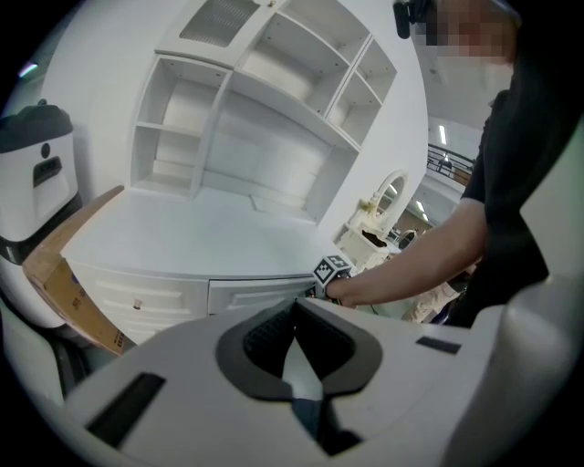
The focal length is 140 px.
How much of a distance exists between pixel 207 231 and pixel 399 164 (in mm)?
1811

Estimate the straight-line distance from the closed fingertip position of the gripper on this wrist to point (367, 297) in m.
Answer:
0.254

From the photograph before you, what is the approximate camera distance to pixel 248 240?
43.8 cm

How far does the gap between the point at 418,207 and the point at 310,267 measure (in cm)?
619.7

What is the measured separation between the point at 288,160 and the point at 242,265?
0.681 meters

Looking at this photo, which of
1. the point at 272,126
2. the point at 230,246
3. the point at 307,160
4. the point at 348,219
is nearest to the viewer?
the point at 230,246

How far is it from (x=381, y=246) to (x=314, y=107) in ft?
4.194

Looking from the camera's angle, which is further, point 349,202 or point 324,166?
point 349,202

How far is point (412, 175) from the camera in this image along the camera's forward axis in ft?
4.774

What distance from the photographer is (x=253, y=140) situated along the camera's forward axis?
2.046 ft

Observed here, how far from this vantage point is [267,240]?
1.614ft

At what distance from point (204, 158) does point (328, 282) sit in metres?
0.685

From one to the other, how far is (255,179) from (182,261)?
2.036 ft

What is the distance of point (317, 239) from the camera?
693mm

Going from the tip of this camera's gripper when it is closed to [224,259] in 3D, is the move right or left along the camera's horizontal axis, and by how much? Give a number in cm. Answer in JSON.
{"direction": "left", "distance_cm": 18.2}

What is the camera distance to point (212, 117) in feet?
1.127

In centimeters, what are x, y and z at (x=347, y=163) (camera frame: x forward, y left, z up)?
(71.1, -30.9, 39.7)

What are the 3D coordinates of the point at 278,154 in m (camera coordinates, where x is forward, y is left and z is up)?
(0.723, 0.082, 0.449)

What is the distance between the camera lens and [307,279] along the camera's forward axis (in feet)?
1.399

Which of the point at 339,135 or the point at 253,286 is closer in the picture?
the point at 253,286

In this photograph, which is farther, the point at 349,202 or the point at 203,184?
the point at 349,202

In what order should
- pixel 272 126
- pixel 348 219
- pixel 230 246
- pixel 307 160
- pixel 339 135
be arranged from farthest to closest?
pixel 348 219
pixel 307 160
pixel 272 126
pixel 339 135
pixel 230 246

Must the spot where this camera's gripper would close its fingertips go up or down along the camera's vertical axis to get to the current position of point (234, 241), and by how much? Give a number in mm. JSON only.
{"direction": "up", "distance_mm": 28}

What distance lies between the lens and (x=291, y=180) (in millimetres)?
849

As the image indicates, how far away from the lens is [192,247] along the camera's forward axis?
0.306m

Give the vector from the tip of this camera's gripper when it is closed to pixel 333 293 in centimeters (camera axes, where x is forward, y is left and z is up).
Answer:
(22.3, -9.7, -10.3)

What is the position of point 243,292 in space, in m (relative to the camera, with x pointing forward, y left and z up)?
(0.327, 0.128, -0.153)
